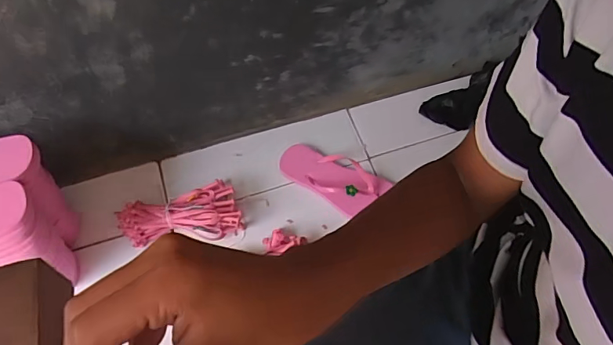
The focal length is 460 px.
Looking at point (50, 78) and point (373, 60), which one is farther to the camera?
point (373, 60)

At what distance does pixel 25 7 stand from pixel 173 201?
370 mm

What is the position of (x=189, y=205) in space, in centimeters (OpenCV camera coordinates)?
(-20.5, 5.8, 79.7)

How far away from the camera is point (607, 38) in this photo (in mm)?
243

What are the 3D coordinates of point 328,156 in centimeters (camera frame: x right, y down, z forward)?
(4.2, -3.0, 85.2)

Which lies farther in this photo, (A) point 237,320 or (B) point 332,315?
(B) point 332,315

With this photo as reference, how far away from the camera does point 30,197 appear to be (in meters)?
0.636

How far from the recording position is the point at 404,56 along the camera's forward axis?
854 millimetres

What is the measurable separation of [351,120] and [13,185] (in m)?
0.586

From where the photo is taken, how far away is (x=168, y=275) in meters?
0.196

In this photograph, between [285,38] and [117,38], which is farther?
[285,38]

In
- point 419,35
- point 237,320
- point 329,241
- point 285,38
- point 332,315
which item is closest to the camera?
point 237,320

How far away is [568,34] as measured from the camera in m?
0.268

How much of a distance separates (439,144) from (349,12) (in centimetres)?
31.1

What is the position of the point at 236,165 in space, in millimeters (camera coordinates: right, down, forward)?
(-137, -15, 887)

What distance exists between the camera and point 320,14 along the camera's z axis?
0.714 m

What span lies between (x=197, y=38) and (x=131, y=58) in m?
0.104

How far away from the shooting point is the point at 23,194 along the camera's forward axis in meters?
0.623

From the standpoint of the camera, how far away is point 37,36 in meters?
0.612

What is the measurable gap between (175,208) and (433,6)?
559mm

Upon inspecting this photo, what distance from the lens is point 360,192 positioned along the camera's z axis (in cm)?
80.8

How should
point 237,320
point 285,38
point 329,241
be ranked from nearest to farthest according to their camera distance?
point 237,320
point 329,241
point 285,38

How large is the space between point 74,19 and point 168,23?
0.399 feet
